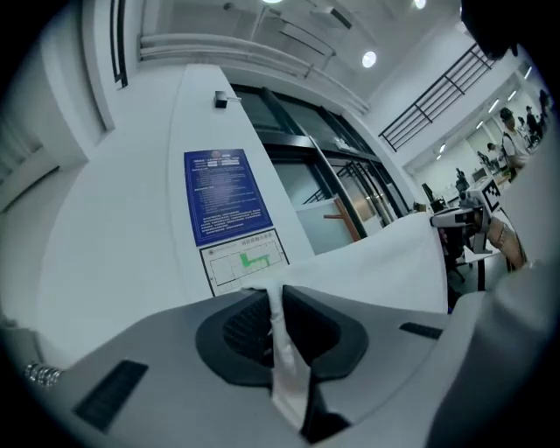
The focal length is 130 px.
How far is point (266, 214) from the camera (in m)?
0.55
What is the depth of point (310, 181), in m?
1.46
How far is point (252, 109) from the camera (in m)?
1.76
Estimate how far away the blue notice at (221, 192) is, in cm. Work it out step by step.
Real span ~ 28.8 cm
Edges: (188, 200), (256, 184)
Span in the image = sqrt((256 - 188)**2 + (200 - 184)**2) = 70 px
Distance = focal length * real span / span in the image = 130 * 28.8 / 70 = 53.5 cm
